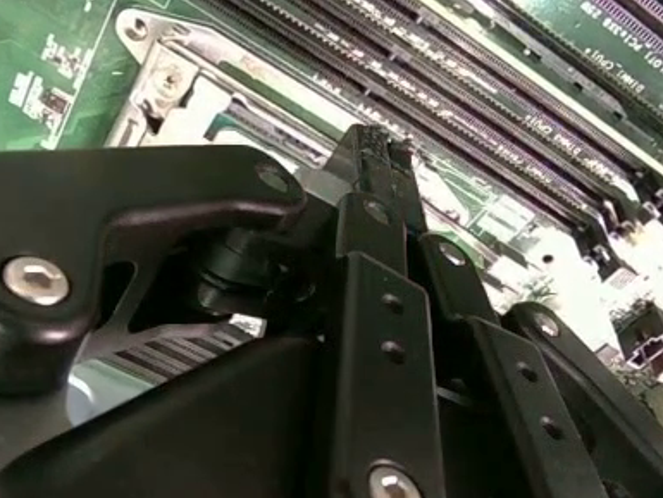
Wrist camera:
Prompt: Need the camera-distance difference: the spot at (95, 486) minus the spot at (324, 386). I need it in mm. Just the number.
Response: -23

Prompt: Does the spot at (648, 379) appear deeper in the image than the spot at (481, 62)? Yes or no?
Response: Yes

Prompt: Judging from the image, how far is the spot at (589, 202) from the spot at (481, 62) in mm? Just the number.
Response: 49

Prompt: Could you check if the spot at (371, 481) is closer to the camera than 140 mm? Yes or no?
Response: Yes

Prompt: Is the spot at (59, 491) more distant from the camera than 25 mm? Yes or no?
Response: Yes

